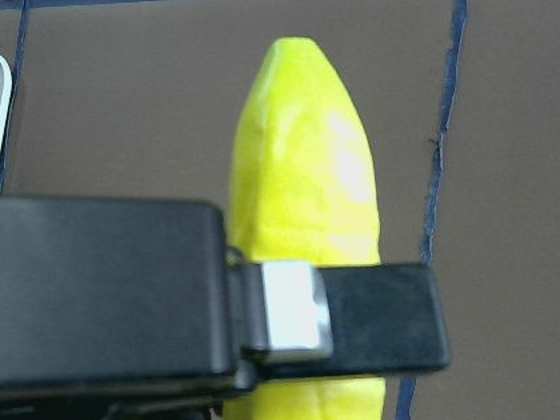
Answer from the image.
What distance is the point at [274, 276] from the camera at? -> 113 millimetres
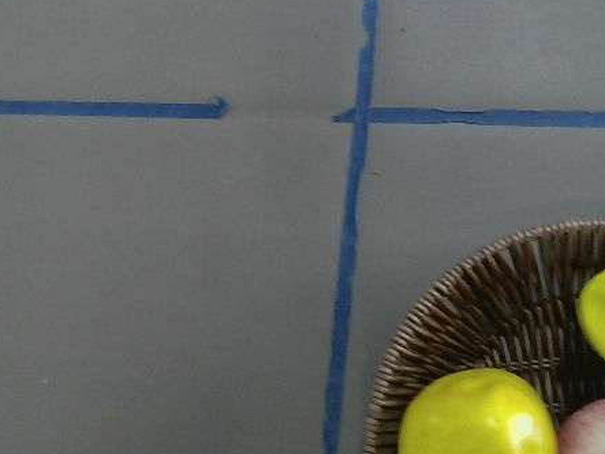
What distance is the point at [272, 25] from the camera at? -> 415 millimetres
